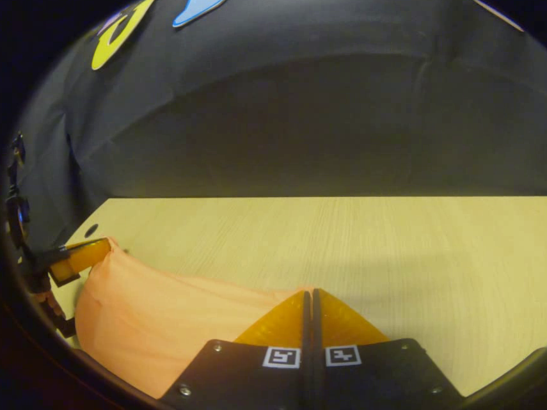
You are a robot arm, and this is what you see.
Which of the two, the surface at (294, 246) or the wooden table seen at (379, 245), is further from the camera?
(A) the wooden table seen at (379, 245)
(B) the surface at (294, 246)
B
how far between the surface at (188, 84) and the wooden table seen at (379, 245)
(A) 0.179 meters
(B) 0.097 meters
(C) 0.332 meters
C
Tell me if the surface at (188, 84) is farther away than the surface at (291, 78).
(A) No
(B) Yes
B
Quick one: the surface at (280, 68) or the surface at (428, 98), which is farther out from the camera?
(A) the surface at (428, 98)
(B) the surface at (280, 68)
B
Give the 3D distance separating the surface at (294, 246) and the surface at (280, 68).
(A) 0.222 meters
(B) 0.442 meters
A
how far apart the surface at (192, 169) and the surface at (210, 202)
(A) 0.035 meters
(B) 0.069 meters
B
